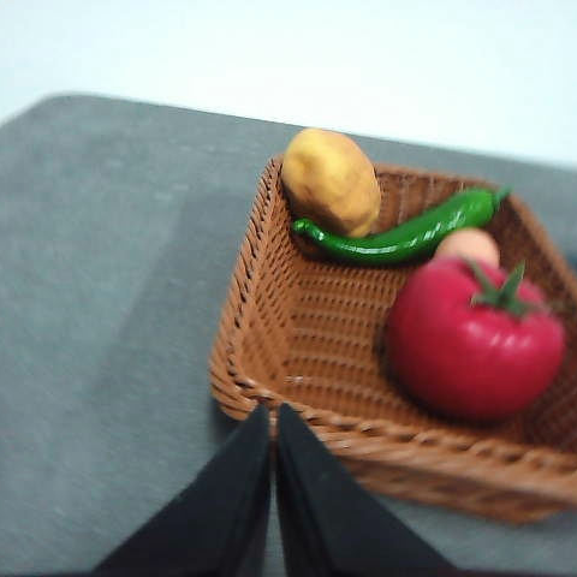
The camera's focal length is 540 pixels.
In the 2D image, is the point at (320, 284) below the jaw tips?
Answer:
No.
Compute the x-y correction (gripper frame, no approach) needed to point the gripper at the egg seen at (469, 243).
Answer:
Right: 13.2 cm / down: 3.0 cm.
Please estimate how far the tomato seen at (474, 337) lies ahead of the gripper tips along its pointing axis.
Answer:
Roughly 12.0 cm.
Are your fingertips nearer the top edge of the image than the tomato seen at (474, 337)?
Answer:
No.
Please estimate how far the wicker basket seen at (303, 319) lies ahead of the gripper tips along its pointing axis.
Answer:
Roughly 20.7 cm.
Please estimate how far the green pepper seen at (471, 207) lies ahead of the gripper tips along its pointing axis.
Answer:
Roughly 29.0 cm.
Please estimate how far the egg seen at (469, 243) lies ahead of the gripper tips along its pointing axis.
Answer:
Roughly 25.5 cm.
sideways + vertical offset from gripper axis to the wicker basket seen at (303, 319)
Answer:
Right: 1.8 cm / down: 6.6 cm.
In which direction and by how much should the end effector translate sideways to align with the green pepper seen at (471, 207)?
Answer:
Right: 14.3 cm.
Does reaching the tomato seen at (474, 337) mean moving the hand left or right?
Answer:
Right.
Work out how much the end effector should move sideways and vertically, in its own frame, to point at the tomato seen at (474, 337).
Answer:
Right: 9.0 cm / down: 3.6 cm.
